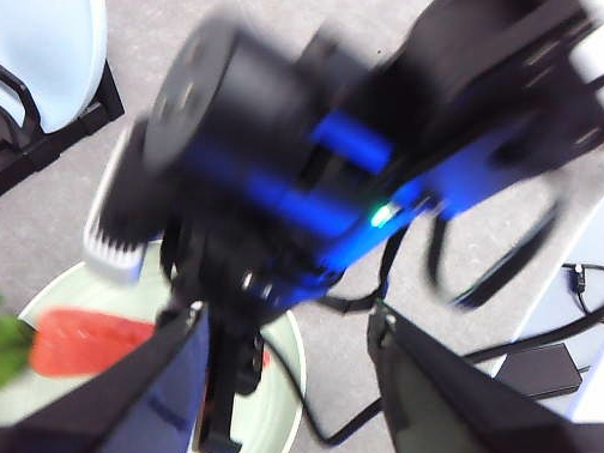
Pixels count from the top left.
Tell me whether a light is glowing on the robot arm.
Yes, a small greenish light is glowing on the arm.
What's the straight distance from pixel (598,410) over to the pale blue plate @ (18,11) (mm)?
Around 541 mm.
distance from camera to the green plate @ (284,384) (mm)?
Around 366 mm.
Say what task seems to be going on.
Robot handling items on a plate
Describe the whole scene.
A black and blue robot arm reaches over a gray surface, partly covering a pale green plate with a red object on it. A pale blue plate sits in a black rack at the upper left. Dark gripper fingers show at the bottom, and cables and a black box are on the right.
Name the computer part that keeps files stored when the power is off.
The storage drive, such as an SSD
